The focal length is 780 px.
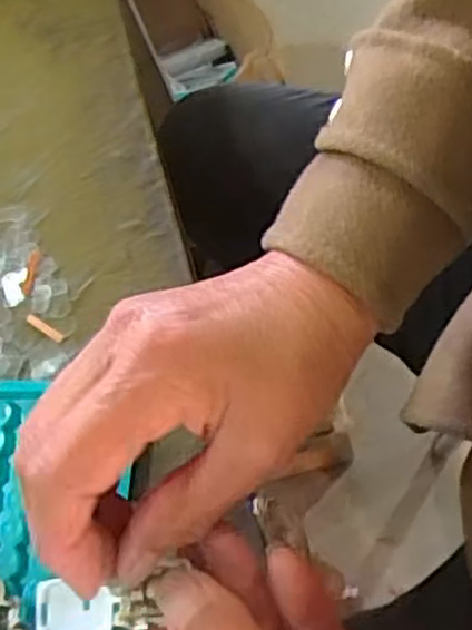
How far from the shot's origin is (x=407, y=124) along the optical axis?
0.270 m

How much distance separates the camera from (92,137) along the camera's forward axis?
1.350ft

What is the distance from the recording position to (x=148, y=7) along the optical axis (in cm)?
108.4

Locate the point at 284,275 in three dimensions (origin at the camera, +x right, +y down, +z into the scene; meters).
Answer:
(0.017, -0.014, 0.269)

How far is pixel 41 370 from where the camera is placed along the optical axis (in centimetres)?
37.1

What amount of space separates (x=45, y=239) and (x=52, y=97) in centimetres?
8.6

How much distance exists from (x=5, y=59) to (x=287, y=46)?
0.867m

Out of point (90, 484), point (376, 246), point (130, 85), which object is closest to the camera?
point (90, 484)

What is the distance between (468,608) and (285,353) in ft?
1.158

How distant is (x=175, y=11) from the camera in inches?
43.07

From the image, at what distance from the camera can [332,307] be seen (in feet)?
0.869

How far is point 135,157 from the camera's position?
40.2 cm

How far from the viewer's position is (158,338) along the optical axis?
9.41 inches

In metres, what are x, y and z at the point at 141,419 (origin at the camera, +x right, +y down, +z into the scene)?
(-0.026, 0.028, 0.235)

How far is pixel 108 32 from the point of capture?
0.431m

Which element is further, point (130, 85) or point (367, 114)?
point (130, 85)

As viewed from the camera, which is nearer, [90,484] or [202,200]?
[90,484]

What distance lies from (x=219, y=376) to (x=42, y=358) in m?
0.151

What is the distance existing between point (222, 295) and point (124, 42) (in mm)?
226

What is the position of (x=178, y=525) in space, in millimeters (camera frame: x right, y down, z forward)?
(-17, 63, 260)

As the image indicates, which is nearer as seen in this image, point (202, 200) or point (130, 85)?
point (130, 85)

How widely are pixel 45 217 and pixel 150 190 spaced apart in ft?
0.177

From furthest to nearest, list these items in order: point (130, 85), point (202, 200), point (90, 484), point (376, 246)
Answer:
point (202, 200) > point (130, 85) > point (376, 246) > point (90, 484)
